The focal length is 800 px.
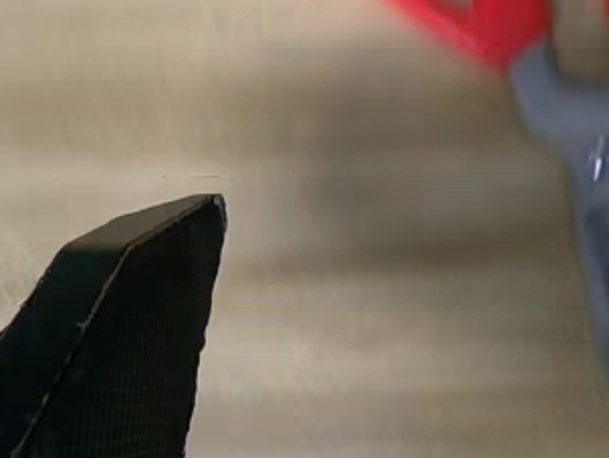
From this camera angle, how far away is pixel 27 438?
64mm

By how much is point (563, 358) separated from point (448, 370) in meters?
0.019

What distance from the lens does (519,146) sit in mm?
129

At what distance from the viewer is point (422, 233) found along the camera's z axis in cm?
13.1

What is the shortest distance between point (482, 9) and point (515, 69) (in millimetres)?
12

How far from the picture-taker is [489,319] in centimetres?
12.8

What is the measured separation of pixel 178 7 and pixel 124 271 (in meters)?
0.076

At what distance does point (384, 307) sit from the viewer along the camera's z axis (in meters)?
0.131

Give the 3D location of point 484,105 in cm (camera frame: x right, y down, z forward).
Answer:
(3.0, -2.1, 13.1)

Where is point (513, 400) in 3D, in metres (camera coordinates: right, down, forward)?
(0.033, 0.028, 0.127)

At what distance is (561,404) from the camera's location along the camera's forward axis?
0.126m

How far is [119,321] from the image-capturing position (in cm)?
7.6

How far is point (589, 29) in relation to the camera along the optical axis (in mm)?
129

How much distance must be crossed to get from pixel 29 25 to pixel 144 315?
8.4 centimetres

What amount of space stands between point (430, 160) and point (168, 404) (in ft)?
0.210

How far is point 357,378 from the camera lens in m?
0.131

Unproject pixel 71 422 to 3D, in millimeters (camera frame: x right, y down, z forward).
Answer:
(-18, 15, 68)

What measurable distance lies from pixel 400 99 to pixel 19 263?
0.228ft
